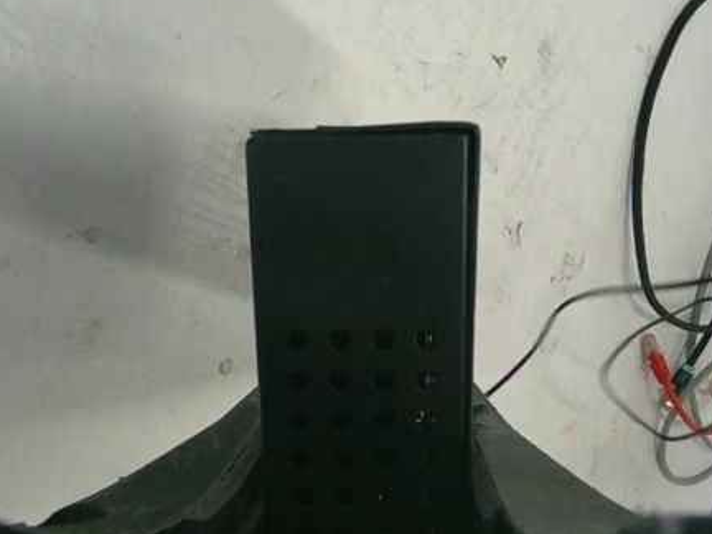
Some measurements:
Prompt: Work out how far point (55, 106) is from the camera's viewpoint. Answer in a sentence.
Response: Point (55, 106) sits about 22.2 centimeters away.

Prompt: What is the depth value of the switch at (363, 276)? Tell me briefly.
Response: About 9.6 centimeters from the camera.

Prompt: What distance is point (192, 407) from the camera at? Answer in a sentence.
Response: Point (192, 407) sits about 28.1 centimeters away.

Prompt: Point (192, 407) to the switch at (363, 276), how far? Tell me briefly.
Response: Just about 20.3 centimeters.

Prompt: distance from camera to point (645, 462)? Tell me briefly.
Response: Maybe 61.7 centimeters.

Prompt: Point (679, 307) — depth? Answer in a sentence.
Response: Point (679, 307) sits about 58.5 centimeters away.

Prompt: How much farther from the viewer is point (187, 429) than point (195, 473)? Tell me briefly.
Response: Just about 19.5 centimeters.

